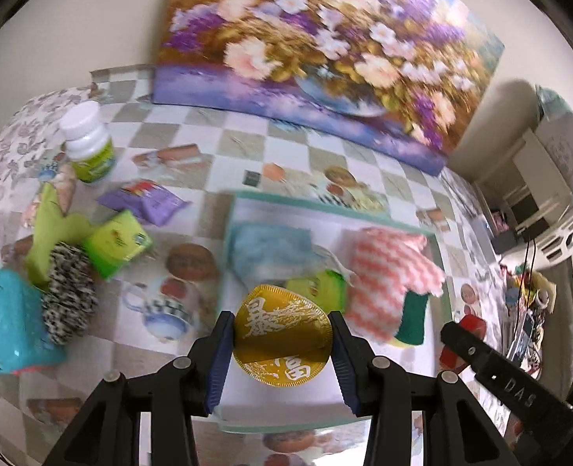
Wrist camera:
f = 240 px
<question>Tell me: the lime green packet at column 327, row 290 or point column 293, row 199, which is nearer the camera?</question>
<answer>The lime green packet at column 327, row 290.</answer>
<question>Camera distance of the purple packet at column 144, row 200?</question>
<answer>20 centimeters.</answer>
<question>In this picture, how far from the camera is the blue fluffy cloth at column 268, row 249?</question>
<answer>22 centimeters.</answer>
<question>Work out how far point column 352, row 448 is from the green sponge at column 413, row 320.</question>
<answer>16 centimeters.</answer>
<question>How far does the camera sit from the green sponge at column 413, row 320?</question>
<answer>23 centimeters.</answer>
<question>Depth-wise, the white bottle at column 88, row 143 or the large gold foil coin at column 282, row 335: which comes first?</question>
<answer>The large gold foil coin.</answer>
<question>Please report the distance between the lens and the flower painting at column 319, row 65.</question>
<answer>31 centimeters.</answer>
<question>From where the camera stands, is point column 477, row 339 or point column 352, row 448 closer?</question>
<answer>Point column 477, row 339.</answer>
